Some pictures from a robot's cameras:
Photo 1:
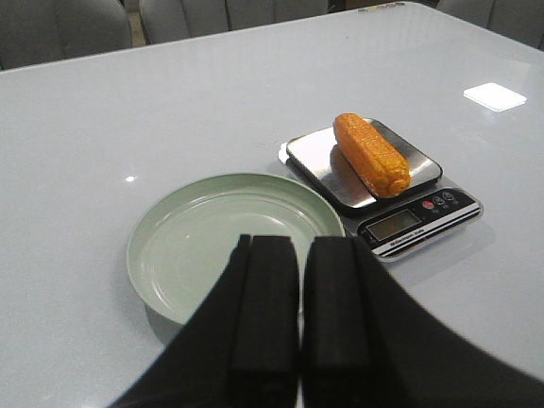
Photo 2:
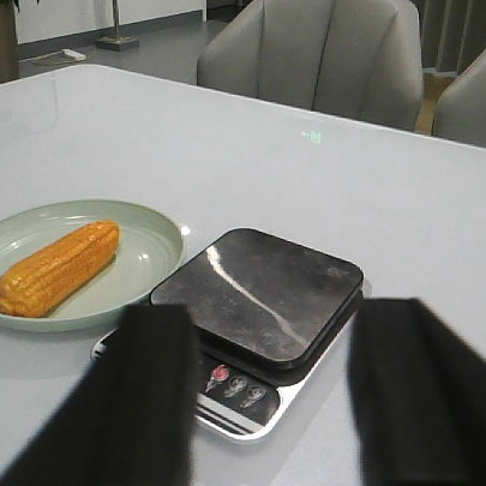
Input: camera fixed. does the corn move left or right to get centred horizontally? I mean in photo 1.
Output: Left
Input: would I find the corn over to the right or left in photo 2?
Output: Left
